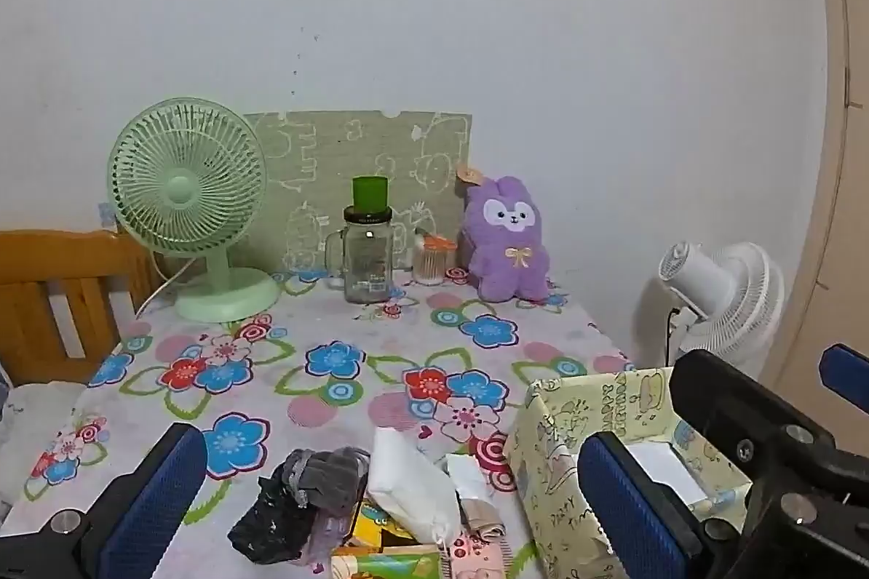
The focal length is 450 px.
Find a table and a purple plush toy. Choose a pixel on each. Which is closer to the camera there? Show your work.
Table: pixel (458, 337), depth ≈ 59.6 cm
Purple plush toy: pixel (506, 243), depth ≈ 68.7 cm
Depths: 59.6 < 68.7
Closer: table
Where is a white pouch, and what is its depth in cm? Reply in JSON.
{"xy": [411, 486], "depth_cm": 29.1}
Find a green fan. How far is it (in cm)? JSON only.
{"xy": [189, 214], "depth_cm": 51.2}
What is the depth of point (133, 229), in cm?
52.2
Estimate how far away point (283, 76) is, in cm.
65.3
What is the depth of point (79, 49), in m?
0.563
